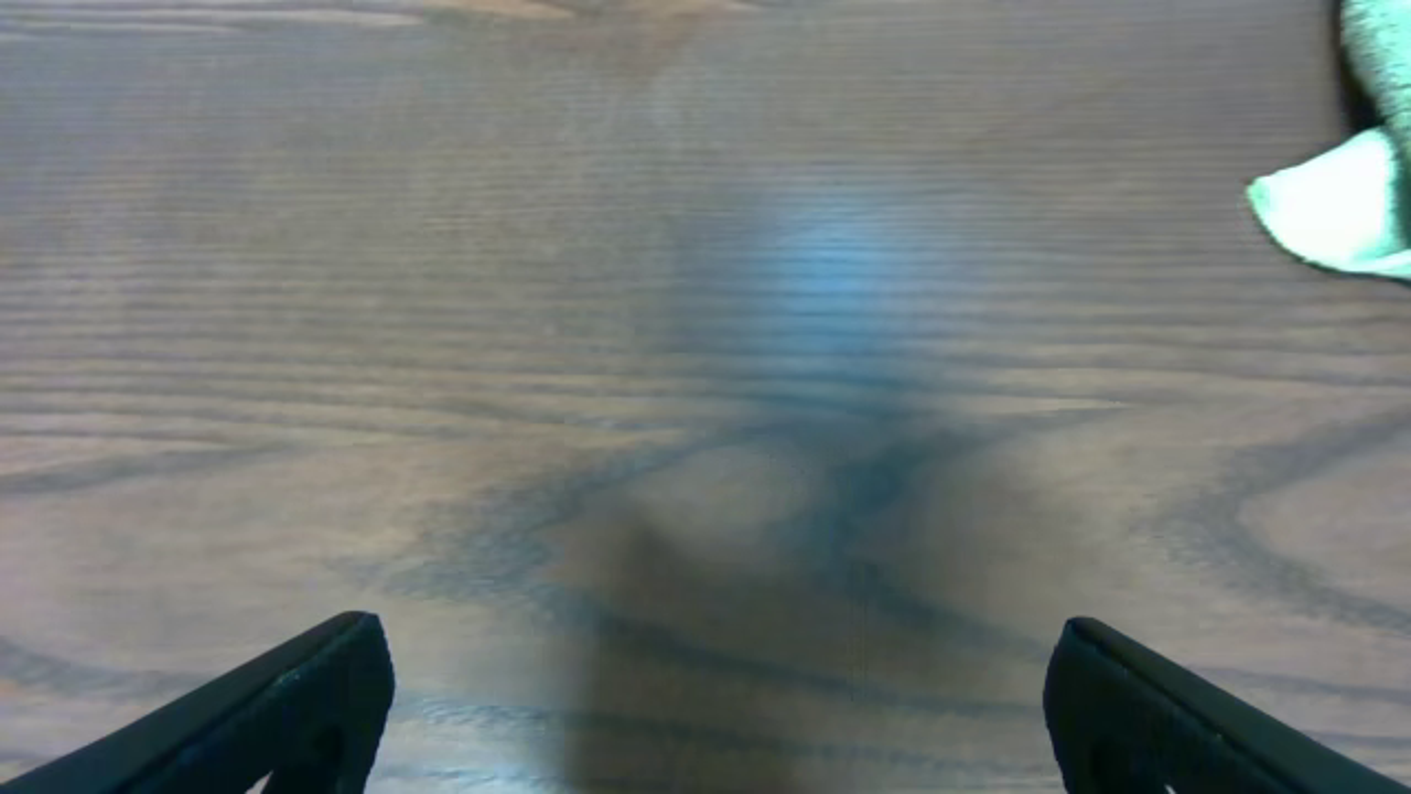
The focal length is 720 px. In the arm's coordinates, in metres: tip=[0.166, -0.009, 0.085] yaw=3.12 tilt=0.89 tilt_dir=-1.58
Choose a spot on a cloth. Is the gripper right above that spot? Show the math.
Cloth: pixel (1330, 206)
Where the gripper would land: (709, 689)
Gap right in the picture ≈ 0.207 m
Gap up in the picture ≈ 0.151 m
Picture right, in the arm's axes = (cos(yaw), sin(yaw)) = (cos(3.12), sin(3.12)) = (-1.000, 0.022)
Picture up, in the arm's axes = (-sin(yaw), cos(yaw)) = (-0.022, -1.000)
Move = gap right * picture right + gap up * picture up = 0.207 * (-1.000, 0.022) + 0.151 * (-0.022, -1.000) = (-0.210, -0.146) m
Target = tip + move = (0.166, -0.009) + (-0.210, -0.146) = (-0.044, -0.155) m
Length of the move = sqrt((-0.210)^2 + (-0.146)^2) = 0.256 m
Lined up (within 0.02 m)? 0.256 >= 0.02, so no
